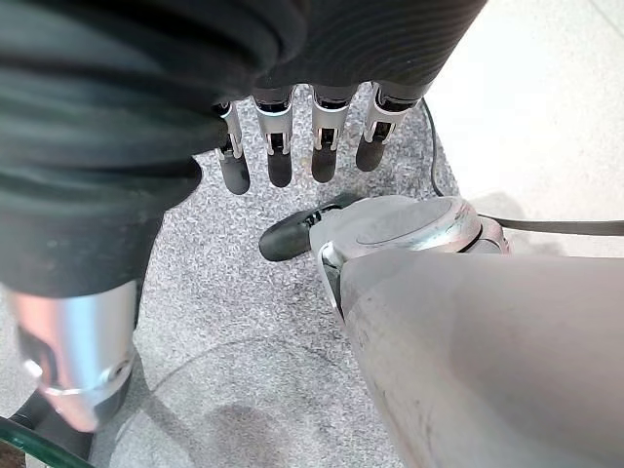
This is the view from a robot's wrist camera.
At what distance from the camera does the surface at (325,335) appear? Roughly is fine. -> The camera is 59 cm from the surface at (325,335).
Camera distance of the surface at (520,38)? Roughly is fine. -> It's roughly 50 cm from the lens.
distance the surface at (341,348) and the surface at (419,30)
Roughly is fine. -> Roughly 58 cm.
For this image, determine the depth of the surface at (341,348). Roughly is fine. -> Roughly 59 cm from the viewpoint.
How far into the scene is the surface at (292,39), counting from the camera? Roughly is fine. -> Its depth is about 5 cm.
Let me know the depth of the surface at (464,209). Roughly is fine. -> Maybe 16 cm.
